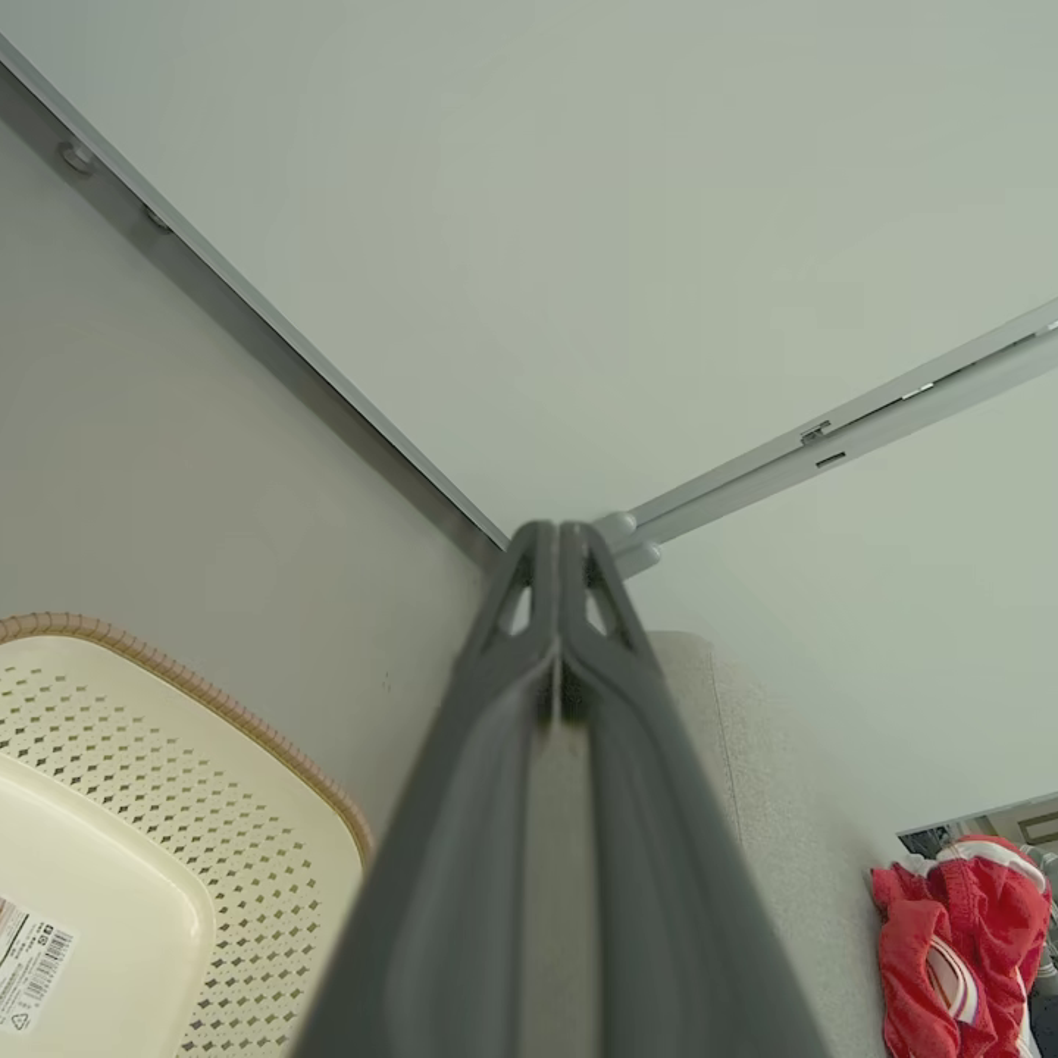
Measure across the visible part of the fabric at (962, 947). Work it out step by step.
Physical span ≈ 12.3 cm
Endpoints: (879, 947), (1041, 947)
Span in pixels = 1041 - 879 = 162 px
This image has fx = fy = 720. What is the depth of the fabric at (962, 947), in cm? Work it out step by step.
Distance = focal length * physical span / span in pixels = 720 * 12.3 / 162 = 54.7 cm
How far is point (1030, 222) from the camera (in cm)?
66.1
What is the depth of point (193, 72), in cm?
60.6
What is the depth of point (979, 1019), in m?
0.51
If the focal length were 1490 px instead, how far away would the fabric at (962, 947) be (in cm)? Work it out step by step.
Distance = focal length * physical span / span in pixels = 1490 * 12.3 / 162 = 113.1 cm
